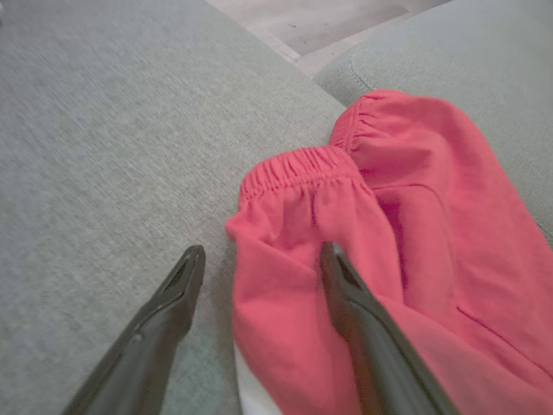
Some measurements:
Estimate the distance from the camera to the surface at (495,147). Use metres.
0.340 m
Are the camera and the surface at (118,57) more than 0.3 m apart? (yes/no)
no
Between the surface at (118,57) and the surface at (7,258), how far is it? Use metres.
0.127 m
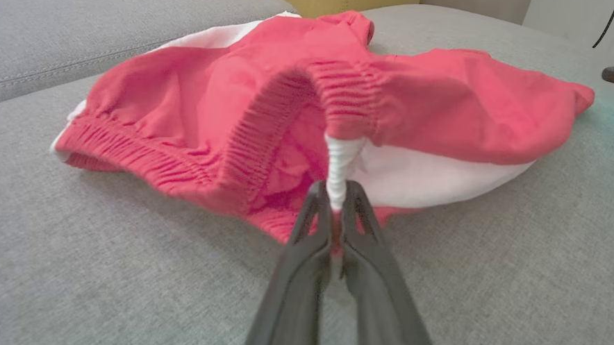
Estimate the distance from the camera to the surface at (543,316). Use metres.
0.133 m
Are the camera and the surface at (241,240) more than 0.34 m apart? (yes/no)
no
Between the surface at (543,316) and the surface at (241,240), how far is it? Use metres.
0.133 m
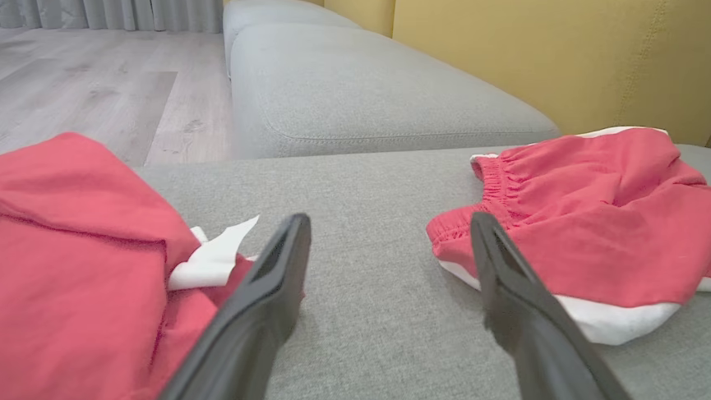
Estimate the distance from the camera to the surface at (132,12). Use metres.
3.109 m
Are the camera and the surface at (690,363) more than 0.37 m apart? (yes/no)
no
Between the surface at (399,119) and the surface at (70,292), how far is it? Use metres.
0.521 m
